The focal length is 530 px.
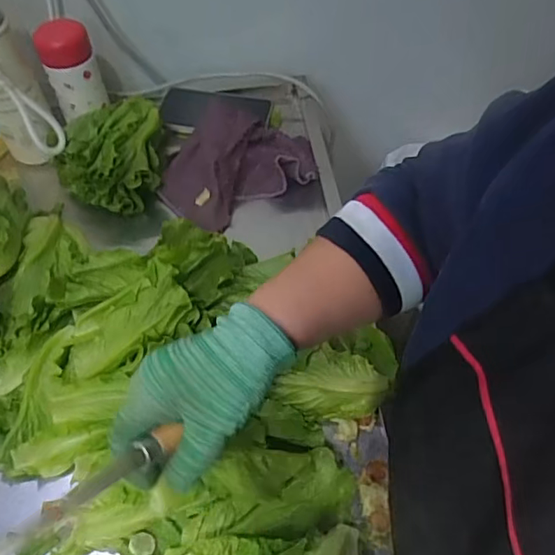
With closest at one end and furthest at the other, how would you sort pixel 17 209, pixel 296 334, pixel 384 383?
pixel 296 334 < pixel 384 383 < pixel 17 209

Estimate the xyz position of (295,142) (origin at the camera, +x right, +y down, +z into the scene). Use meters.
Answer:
(0.024, -0.183, 0.714)

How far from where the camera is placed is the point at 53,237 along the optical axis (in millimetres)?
612

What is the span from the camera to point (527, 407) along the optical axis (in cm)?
24.0

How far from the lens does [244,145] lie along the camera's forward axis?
0.706 m

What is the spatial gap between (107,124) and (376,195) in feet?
1.457

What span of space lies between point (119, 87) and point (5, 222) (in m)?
0.352

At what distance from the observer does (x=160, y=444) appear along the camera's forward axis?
30.7 cm

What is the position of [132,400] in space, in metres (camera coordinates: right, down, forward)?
(-0.083, 0.070, 0.304)

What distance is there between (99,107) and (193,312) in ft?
1.327

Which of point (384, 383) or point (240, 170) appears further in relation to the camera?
point (240, 170)

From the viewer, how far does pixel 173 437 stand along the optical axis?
0.310 meters

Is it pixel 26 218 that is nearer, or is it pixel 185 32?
pixel 26 218

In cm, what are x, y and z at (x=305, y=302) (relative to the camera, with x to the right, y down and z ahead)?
(1.9, 1.6, 34.6)

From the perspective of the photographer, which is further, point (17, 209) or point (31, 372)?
point (17, 209)

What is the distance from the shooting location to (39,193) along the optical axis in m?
0.768

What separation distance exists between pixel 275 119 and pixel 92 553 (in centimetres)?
60.8

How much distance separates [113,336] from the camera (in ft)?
1.615

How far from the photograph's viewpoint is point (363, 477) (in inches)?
18.70

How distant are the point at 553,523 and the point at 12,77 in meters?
0.703

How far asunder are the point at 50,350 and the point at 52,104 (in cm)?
42.2

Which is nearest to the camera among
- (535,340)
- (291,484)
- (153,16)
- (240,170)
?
(535,340)

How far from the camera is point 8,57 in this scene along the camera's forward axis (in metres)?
0.639
